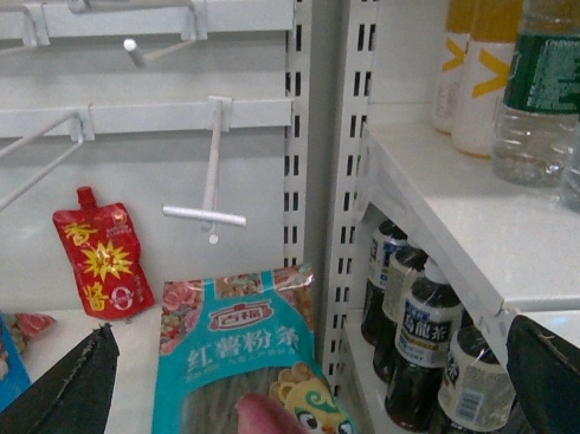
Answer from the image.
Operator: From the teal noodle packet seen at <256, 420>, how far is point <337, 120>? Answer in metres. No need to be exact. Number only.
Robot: 0.35
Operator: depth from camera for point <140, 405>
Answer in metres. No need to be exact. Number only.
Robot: 0.48
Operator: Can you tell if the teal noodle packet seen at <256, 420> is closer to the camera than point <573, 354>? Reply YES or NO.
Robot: NO
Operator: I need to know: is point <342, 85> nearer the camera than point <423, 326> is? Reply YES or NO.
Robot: NO
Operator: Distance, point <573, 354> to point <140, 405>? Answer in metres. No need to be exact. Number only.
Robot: 0.47
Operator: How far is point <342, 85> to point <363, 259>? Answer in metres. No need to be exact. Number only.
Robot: 0.24
